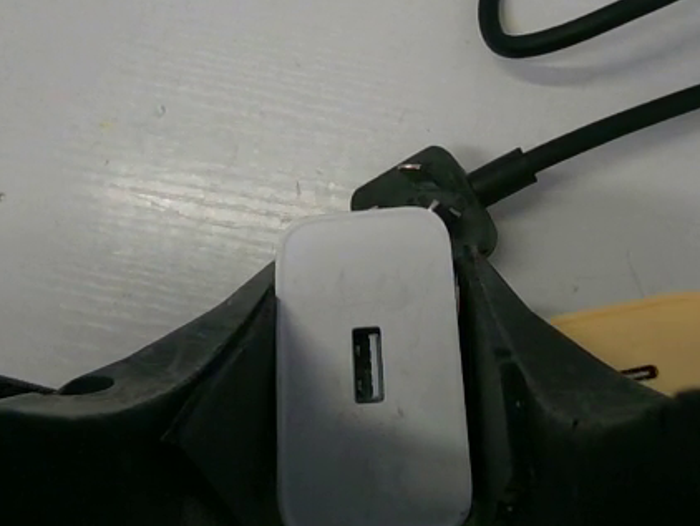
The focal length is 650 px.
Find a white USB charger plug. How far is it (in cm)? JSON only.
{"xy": [367, 367], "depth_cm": 11.3}
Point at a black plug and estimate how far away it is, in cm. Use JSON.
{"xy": [435, 185], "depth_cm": 17.8}
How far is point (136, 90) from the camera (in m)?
0.21
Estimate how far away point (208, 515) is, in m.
0.07
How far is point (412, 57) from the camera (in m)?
0.20
